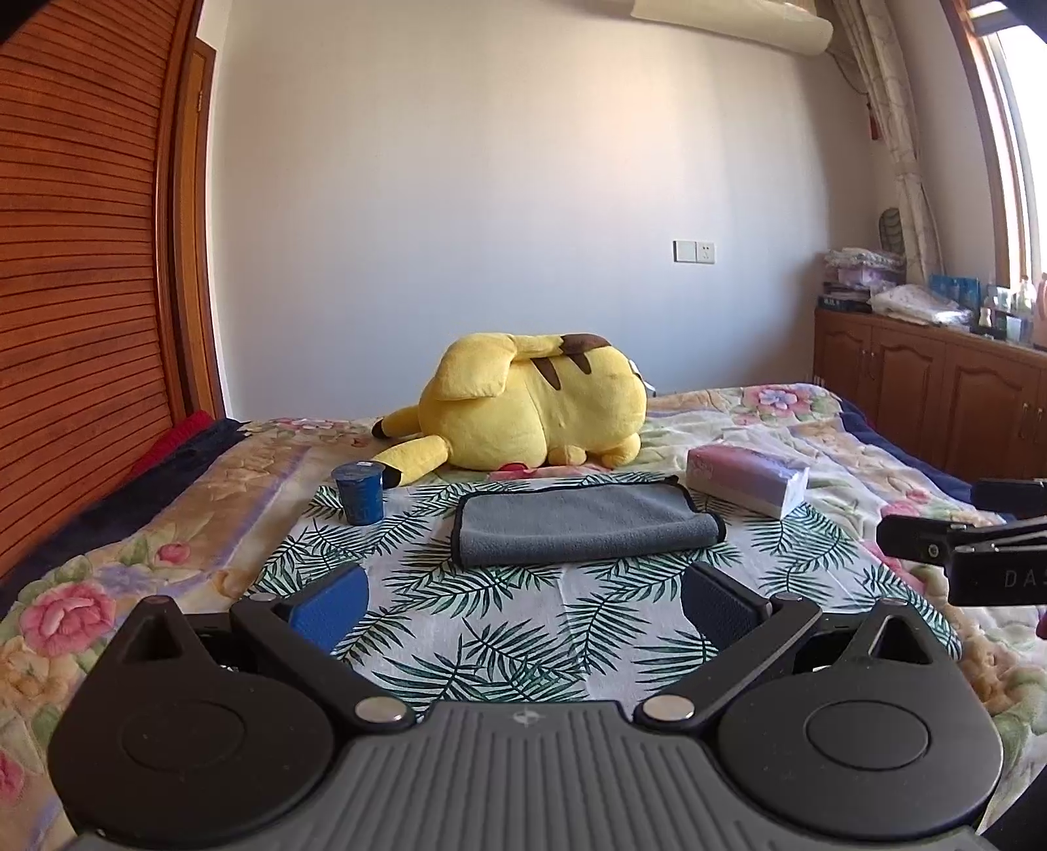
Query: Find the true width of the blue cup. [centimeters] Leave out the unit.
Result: 5.7
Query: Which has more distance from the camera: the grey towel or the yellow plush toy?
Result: yellow plush toy
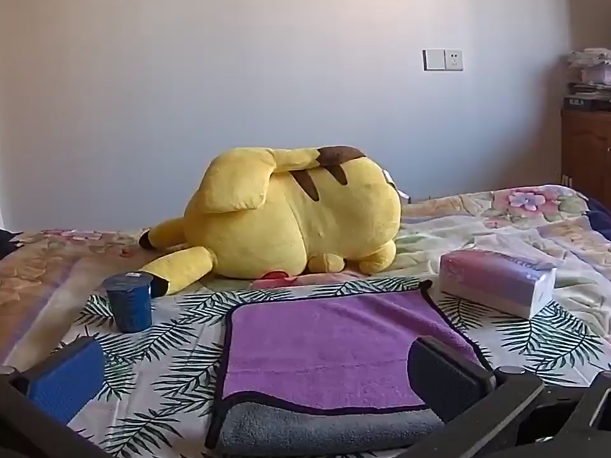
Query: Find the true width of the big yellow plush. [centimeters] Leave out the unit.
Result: 21.4
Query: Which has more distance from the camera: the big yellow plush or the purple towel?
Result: big yellow plush
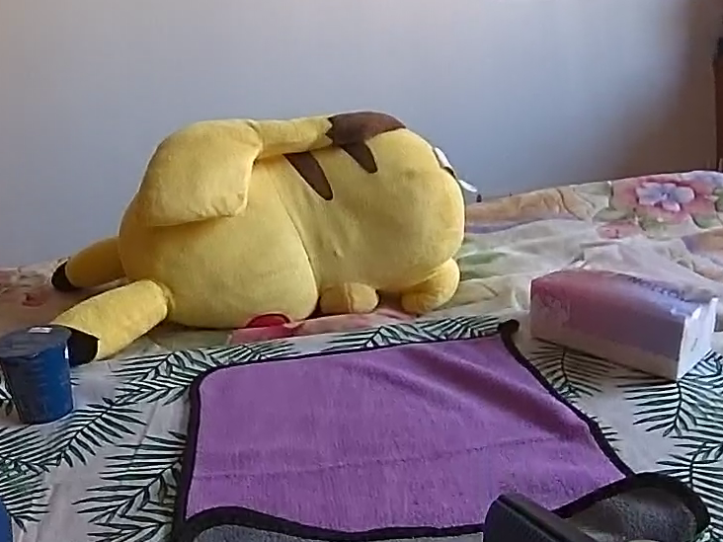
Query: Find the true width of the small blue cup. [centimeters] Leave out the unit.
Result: 5.6
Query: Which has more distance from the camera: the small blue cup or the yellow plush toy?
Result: yellow plush toy
